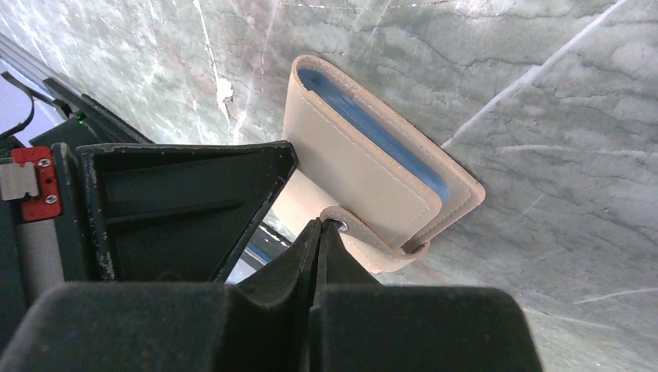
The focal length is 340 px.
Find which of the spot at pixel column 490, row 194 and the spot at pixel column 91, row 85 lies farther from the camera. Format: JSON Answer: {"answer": "spot at pixel column 91, row 85"}
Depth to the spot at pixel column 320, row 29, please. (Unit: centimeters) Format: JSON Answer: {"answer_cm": 11.5}
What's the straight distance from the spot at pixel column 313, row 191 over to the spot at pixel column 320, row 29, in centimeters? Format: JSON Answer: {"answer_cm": 7.4}
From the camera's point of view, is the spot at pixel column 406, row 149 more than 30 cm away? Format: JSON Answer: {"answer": false}
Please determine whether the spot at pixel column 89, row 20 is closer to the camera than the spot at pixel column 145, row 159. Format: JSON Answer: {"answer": false}
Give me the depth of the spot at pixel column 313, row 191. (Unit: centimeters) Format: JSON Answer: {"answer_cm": 16.2}
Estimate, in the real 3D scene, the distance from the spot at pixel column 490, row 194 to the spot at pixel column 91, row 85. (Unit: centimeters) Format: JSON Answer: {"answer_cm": 38.4}
